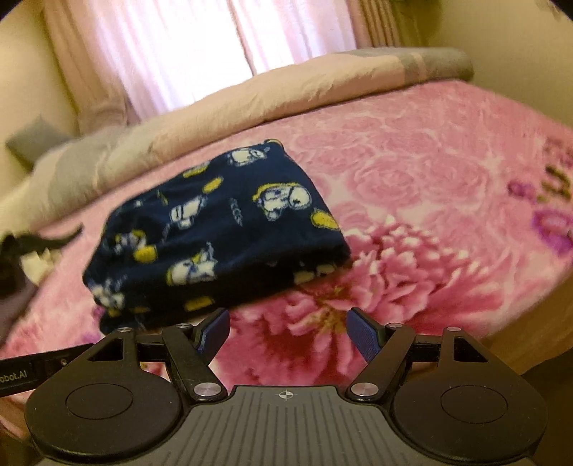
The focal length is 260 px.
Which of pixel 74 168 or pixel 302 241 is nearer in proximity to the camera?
pixel 302 241

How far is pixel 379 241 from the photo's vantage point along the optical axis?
0.884 ft

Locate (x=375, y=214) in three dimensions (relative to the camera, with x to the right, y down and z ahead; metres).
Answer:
(0.110, -0.041, 0.304)

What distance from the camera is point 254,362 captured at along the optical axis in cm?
20.9

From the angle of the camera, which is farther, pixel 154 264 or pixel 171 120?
pixel 171 120

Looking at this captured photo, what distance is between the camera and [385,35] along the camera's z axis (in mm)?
1409

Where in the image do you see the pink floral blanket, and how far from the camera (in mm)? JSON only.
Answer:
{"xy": [412, 201], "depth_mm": 301}

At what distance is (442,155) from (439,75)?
2.182ft

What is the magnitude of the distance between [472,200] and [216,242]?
1.005ft

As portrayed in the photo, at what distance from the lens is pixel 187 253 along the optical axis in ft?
0.833

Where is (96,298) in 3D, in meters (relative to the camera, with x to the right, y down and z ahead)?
(-0.220, 0.059, 0.257)

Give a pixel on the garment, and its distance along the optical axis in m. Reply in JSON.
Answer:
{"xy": [222, 229], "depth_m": 0.261}

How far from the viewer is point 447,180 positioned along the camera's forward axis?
1.020 ft

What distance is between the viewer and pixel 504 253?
19.9 cm

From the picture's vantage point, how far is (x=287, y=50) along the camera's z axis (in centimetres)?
138.0

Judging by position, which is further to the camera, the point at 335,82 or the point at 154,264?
the point at 335,82

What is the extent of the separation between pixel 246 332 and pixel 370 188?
247mm

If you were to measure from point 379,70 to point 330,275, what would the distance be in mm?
750

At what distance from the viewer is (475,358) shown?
0.066 meters
